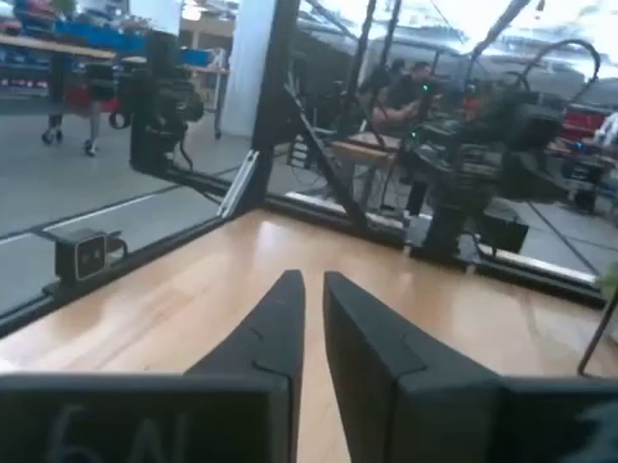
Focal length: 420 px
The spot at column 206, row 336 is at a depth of 15.9 inches.
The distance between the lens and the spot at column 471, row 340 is 20.2 inches.
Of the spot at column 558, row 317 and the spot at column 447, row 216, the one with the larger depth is the spot at column 447, row 216.
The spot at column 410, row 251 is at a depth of 29.2 inches.
